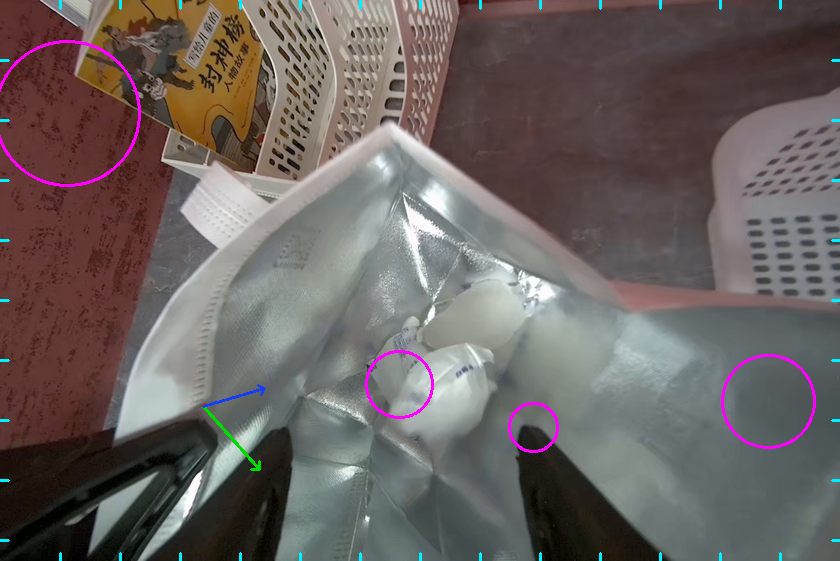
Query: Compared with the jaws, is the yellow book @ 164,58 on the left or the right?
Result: left
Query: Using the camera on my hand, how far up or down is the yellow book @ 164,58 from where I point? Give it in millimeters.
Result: 107 up
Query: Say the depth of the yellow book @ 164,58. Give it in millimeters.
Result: 295
